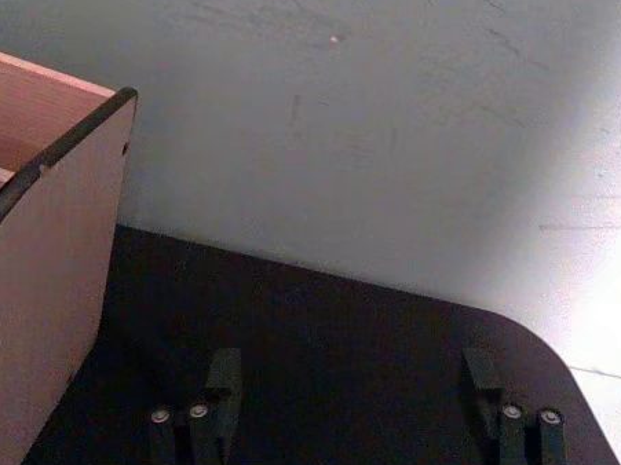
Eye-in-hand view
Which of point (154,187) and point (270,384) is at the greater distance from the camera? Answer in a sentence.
Comparing how far point (154,187) and point (270,384) are from the camera, the farther is point (154,187).
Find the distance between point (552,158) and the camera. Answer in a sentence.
Point (552,158) appears at a camera distance of 33.6 centimeters.
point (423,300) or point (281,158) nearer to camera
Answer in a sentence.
For point (423,300) versus point (281,158), closer to the camera is point (281,158).
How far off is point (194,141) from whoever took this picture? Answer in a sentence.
The picture puts point (194,141) at a depth of 32.7 centimeters.
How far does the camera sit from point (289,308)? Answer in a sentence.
The distance from the camera to point (289,308) is 34.0 centimeters.
